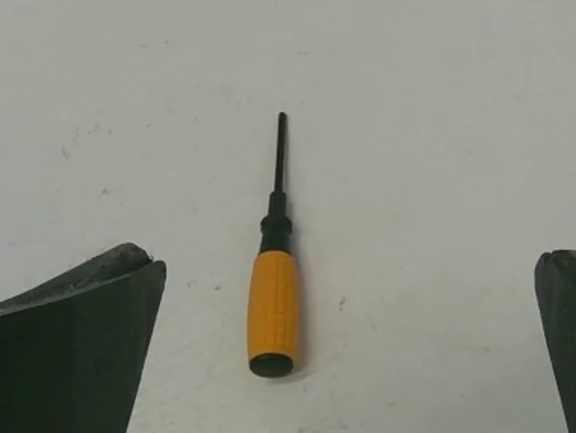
distance the point at (239,162) and the screwdriver at (274,276)
Give it in mm. Format: JSON -> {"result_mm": 95}
Kindly provide the distance between the point at (271,352) and the point at (118,383). Give it in mm. Format: JSON -> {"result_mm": 141}
between the screwdriver at (274,276) and the point at (303,73) which is further from camera
Format: JSON -> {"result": "point at (303,73)"}
Say whether the point at (278,232) sits closer to the lens than the point at (271,352) does. Format: JSON -> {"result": false}
What's the z-distance of the point at (118,383) from the camera in mm? Format: JSON -> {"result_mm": 134}
Measure the straight-line distance from the point at (278,232) to the point at (303,73). Give it in mm. Format: JSON -> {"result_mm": 126}
